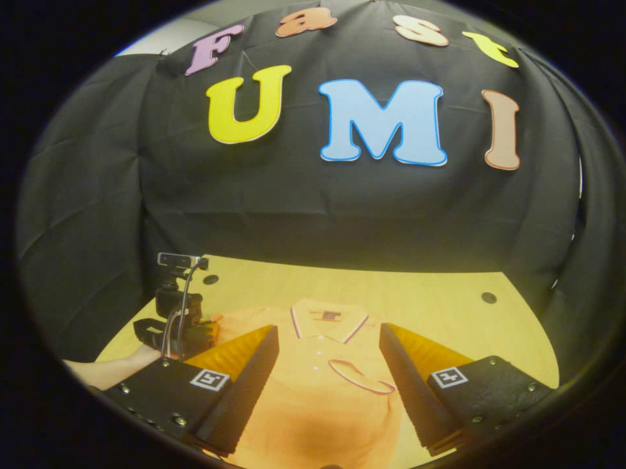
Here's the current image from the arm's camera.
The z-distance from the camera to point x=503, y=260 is 48.8 cm.
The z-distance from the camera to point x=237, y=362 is 8.8 cm.
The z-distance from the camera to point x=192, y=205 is 68.8 cm.
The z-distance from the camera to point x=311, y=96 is 48.4 cm.
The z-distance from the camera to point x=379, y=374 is 26.5 cm.
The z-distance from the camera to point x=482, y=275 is 49.4 cm.
